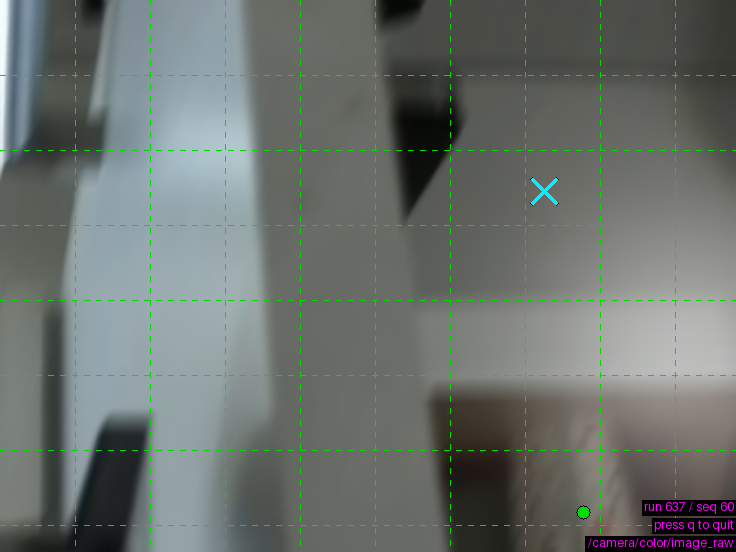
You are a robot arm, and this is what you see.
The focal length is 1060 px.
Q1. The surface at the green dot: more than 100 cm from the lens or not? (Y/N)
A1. N

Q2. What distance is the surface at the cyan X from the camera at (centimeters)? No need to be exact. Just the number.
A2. 106

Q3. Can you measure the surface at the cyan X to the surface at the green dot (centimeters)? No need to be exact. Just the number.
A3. 50

